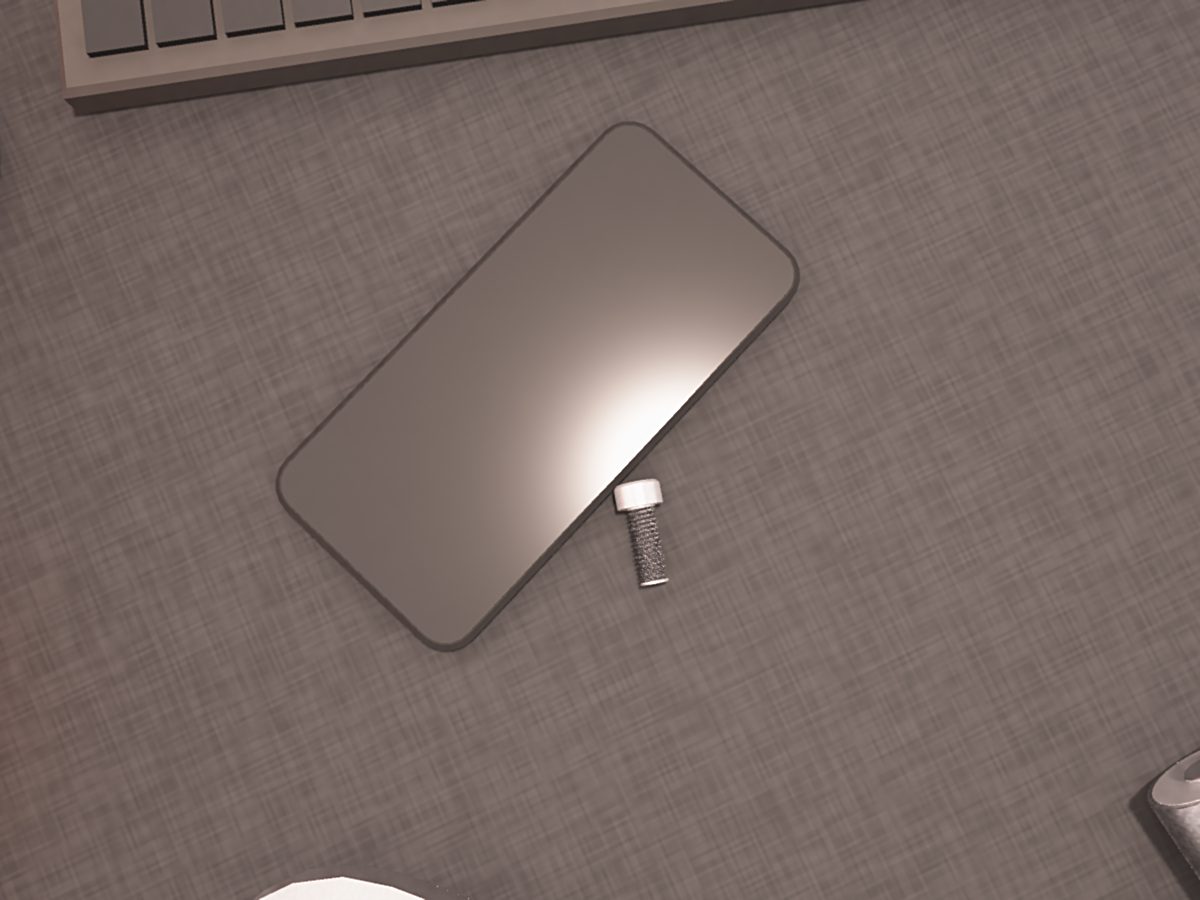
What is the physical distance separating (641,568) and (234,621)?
0.111m

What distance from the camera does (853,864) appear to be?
1.007 ft

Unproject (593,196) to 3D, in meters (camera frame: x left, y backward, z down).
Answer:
(0.002, -0.320, -0.070)

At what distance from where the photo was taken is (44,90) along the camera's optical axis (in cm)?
33.3

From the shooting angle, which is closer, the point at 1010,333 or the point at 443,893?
the point at 443,893

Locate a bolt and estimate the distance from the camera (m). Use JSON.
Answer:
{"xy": [640, 509], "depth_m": 0.309}

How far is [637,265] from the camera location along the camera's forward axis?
318mm

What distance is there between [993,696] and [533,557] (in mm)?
129

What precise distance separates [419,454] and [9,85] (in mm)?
162

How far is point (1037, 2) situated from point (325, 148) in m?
0.209

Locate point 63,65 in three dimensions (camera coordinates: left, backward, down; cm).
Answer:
(14.8, -32.0, -10.6)

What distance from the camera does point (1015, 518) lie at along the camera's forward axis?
318 millimetres

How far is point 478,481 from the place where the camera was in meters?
0.311

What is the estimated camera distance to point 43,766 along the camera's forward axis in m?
0.311

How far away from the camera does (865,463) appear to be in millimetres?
320

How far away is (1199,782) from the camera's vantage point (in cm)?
29.0
